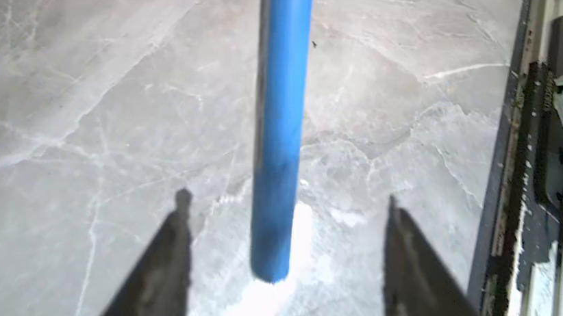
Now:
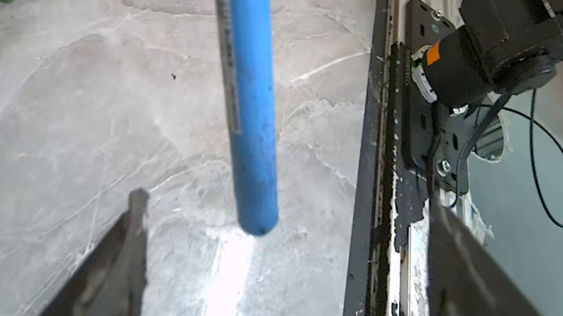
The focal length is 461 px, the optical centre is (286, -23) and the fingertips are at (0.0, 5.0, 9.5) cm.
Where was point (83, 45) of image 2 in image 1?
out of view
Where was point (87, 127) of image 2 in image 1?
[232, 75]
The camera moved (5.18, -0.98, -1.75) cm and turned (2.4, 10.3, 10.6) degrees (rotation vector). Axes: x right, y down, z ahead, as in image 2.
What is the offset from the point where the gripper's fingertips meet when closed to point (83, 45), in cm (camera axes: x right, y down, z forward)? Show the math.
In image 1: out of view, so can't triangulate
Depth by eye ≈ 30.2 cm
Right of the camera ≈ -13.3 cm
Down from the camera ≈ 4.2 cm
From the fingertips = (right, down, depth) − fingertips = (-13.3, 4.2, 30.2) − (0.0, 5.0, 9.5) = (-13.3, -0.8, 20.7) cm
Between the fingers? no
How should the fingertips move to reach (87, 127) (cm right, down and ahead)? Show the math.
In image 1: (232, 75)
Lens distortion: small
With the camera's turn undone = (232, 75) rotated by (-2.4, -10.3, -10.6) degrees = (167, 116)
Disparity in x = 167 − 87 = 80 px
Pixels from centre = 167 − 286 = -119 px
Depth = (focal length × move right − pixels from centre × move ahead) / disparity = (461 × 5.18 − (-119) × (-1.75)) / 80 = (2387.98 − 208.25) / 80 = 2179.73 / 80 = 27.2 cm
Right of the camera ≈ -11.7 cm
Down from the camera ≈ 8.3 cm
From the fingertips = (right, down, depth) − fingertips = (-11.7, 8.3, 27.2) − (0.0, 5.0, 9.5) = (-11.7, 3.3, 17.7) cm
Between the fingers? no
